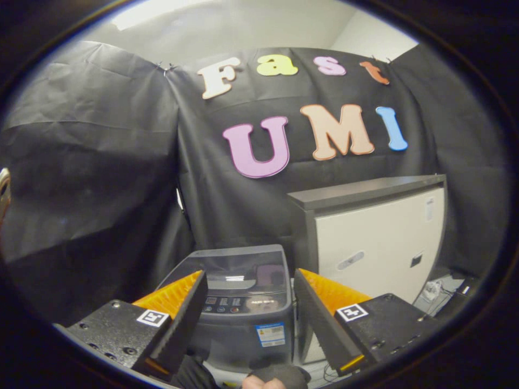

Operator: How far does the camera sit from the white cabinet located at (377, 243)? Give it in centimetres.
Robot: 30.9
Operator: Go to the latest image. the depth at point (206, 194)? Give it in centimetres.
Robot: 63.7
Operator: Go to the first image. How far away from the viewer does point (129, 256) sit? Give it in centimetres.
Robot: 38.7
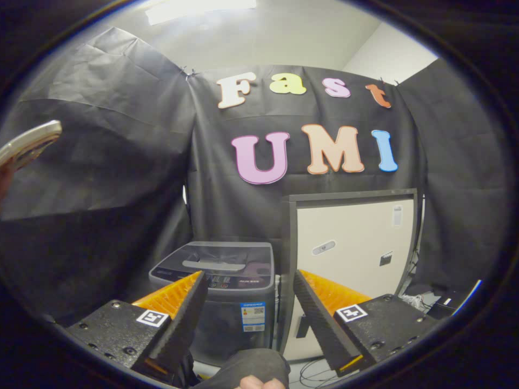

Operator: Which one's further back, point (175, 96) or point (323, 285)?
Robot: point (175, 96)
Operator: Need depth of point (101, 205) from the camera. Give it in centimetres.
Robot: 31.2
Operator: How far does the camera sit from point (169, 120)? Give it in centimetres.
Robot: 56.2
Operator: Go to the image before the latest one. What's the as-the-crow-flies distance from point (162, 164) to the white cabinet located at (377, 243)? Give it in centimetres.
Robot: 71.0
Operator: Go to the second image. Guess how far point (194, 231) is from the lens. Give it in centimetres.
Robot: 65.2
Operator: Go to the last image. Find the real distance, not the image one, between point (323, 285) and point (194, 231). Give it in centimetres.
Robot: 63.1
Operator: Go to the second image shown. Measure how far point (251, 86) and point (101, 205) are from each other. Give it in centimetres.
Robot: 79.4
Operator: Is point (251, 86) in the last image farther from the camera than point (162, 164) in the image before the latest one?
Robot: yes
